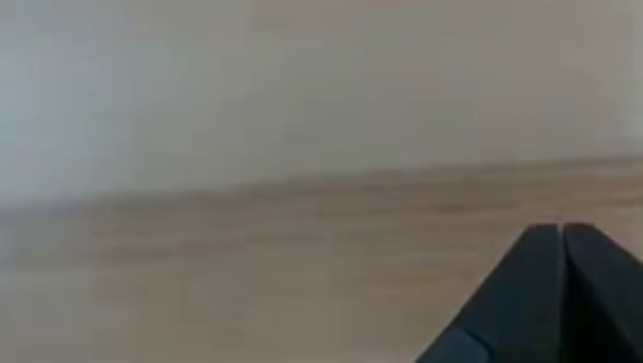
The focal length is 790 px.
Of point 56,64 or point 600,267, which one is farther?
point 56,64

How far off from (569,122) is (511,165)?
11 mm

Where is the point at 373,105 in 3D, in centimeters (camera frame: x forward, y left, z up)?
(11.5, -0.8, 1.1)

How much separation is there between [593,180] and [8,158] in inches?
3.37

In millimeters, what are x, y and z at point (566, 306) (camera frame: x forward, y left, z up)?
(80, -26, -13)

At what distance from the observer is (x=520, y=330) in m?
0.07

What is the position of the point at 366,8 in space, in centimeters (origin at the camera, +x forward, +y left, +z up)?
(11.2, -0.7, 2.5)

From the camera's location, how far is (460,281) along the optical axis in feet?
0.39

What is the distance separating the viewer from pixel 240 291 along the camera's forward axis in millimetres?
124

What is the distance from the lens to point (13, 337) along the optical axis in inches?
5.12

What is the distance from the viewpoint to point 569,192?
0.11 meters

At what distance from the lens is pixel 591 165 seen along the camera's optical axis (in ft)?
0.37

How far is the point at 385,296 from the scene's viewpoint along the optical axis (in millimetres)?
121

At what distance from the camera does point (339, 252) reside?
0.395ft

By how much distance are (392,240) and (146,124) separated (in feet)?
0.13

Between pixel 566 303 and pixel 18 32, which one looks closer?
pixel 566 303

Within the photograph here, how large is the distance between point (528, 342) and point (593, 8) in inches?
2.31

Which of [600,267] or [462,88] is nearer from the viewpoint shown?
[600,267]

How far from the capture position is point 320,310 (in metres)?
0.12

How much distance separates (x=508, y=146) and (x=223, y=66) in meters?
0.04
